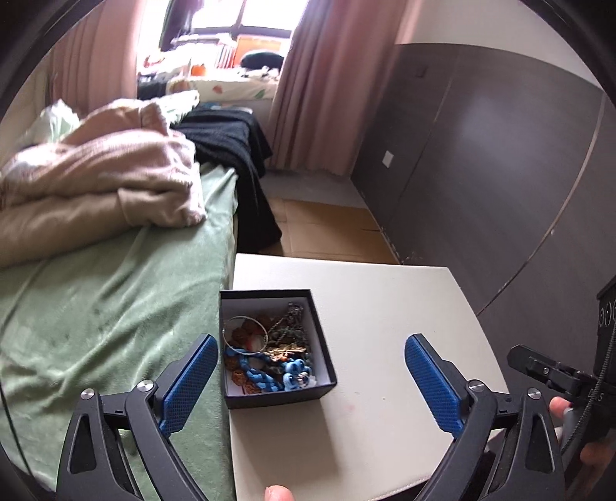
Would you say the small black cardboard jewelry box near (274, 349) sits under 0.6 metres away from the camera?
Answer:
Yep.
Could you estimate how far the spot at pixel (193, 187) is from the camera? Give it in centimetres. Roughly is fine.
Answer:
The spot at pixel (193, 187) sits about 43 centimetres away.
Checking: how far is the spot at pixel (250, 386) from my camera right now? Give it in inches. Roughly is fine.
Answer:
8 inches.
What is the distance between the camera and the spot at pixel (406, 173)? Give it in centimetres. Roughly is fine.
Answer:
112 centimetres.
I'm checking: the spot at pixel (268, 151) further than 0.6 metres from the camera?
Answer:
Yep.
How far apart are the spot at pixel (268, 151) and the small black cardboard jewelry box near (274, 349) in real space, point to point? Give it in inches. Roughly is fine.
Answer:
Best guess: 46 inches.
